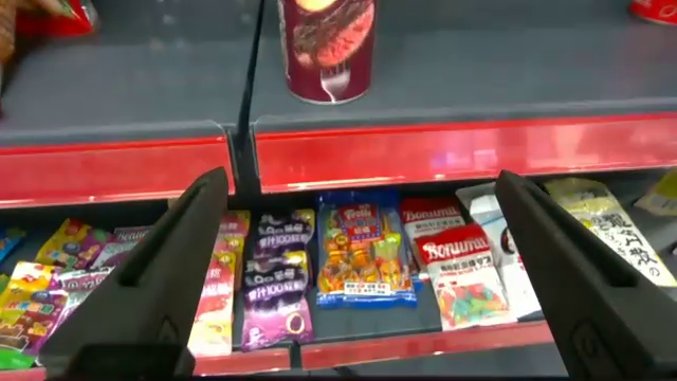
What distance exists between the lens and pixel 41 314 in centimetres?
56.6

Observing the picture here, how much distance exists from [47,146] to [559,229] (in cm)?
28.1

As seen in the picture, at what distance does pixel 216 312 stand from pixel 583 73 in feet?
1.775

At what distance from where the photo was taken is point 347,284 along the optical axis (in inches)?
21.89

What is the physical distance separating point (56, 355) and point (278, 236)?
57.5cm

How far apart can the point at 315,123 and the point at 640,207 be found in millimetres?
804

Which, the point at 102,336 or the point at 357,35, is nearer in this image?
the point at 102,336

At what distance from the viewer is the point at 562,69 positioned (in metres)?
0.278

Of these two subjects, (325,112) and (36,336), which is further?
(36,336)

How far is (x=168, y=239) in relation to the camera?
0.090 metres

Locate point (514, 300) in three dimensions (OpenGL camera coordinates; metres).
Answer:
(0.289, -0.173, -0.572)

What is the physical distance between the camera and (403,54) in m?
0.294

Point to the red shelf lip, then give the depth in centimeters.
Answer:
[423,148], 23.1 centimeters

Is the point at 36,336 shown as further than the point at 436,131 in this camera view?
Yes

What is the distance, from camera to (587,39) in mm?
323

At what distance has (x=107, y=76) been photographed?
0.895ft

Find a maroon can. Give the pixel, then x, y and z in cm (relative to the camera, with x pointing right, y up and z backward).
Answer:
(326,48), at (-0.8, 9.2, -21.7)

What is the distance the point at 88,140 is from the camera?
22.0 centimetres

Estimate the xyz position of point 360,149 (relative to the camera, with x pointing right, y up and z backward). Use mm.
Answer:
(14, 30, -229)
